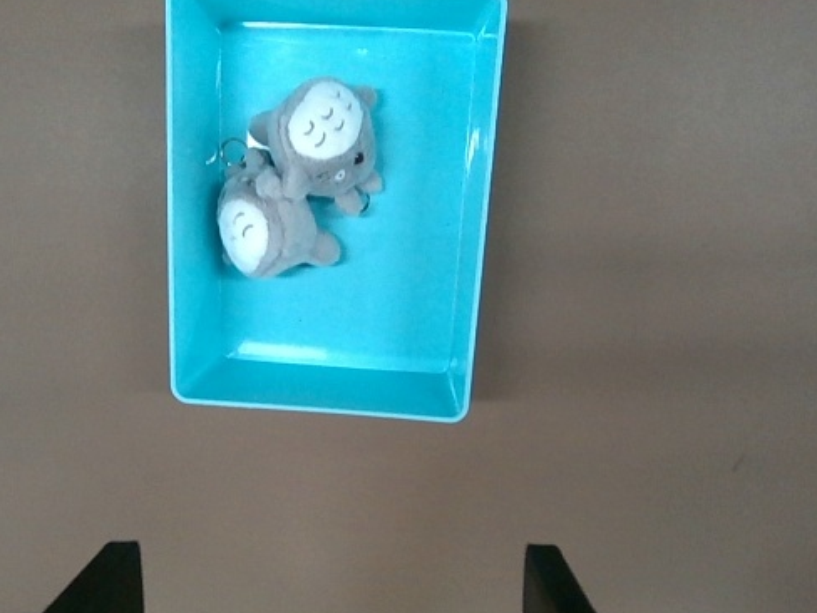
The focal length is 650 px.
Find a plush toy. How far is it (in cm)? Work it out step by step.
Pixel: (318, 136)
Opposite edges: (310, 82), (319, 195)
Span in pixels = √((319 − 310)² + (195 − 82)²) = 113 px
Real span ≈ 8.8 cm
Distance = focal length × real span / span in pixels = 650 × 8.8 / 113 = 50.6 cm
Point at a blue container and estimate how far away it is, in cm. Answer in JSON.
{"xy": [370, 334], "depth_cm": 61.0}
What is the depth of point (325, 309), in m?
0.61
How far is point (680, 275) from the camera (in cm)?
58.2
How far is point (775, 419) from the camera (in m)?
0.61
